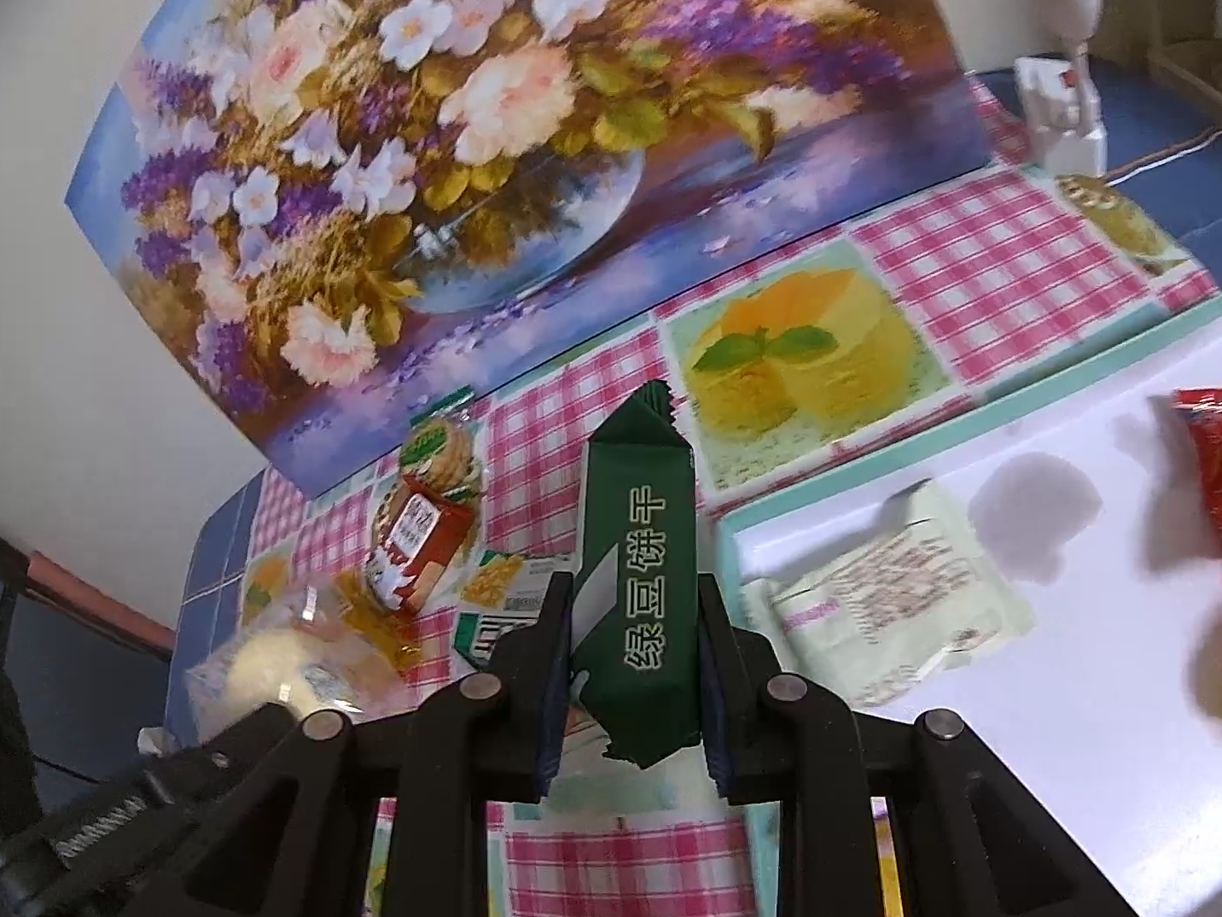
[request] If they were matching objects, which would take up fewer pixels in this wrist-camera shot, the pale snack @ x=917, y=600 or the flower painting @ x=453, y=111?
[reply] the flower painting
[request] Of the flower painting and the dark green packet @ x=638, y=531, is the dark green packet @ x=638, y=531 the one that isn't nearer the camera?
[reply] no
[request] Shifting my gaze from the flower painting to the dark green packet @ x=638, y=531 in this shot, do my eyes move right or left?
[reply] right
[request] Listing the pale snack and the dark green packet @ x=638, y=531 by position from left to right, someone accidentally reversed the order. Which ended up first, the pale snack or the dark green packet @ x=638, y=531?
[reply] the pale snack
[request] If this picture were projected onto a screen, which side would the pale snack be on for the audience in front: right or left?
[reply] right
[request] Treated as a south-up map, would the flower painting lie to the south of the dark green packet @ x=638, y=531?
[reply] yes
